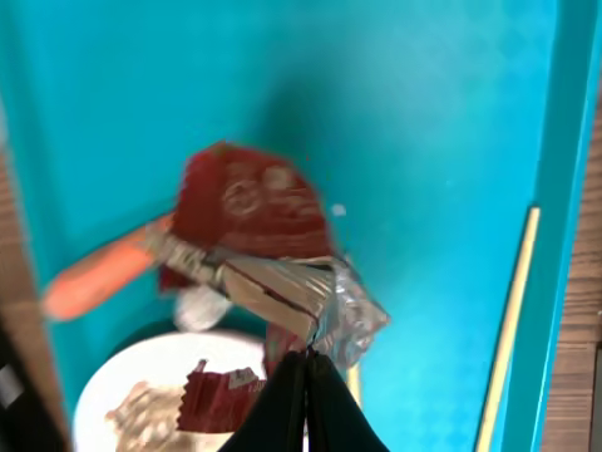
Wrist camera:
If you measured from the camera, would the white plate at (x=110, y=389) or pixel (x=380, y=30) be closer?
Pixel (x=380, y=30)

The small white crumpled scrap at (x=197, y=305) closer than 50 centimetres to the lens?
Yep

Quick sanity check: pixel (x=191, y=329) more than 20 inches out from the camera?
Nope

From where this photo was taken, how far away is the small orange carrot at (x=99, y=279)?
~22.8 centimetres

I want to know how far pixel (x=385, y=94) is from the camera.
~20.9 centimetres

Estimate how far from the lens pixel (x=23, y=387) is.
~27.8 centimetres

